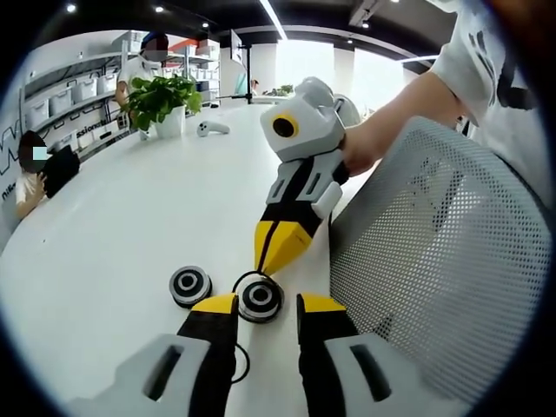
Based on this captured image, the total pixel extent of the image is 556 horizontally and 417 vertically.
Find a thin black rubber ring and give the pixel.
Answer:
(248,278)

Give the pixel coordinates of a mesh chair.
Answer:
(434, 252)

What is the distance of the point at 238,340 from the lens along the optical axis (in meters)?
0.13

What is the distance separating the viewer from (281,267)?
0.484 feet

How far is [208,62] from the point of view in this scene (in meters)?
2.95

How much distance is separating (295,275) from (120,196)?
39.3 centimetres

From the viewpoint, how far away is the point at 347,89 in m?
3.91

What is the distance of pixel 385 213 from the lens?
7.12 inches

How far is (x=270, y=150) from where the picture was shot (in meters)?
0.48

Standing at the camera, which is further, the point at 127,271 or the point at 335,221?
the point at 335,221

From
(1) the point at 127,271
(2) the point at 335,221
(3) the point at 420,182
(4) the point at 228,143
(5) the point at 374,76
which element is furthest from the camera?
(5) the point at 374,76

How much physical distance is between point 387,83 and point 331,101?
5.44 metres

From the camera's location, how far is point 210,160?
1.381 feet

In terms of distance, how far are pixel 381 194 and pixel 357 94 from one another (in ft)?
17.17

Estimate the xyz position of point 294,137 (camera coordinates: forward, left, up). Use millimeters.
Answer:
(176, -19, 75)

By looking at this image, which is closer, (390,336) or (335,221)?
(390,336)

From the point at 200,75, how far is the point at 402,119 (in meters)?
4.08

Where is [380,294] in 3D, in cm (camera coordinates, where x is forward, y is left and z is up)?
(14.3, -10.1, -8.0)

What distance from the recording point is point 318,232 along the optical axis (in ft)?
0.79

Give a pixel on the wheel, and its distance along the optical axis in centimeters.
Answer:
(261, 298), 14.6 centimeters
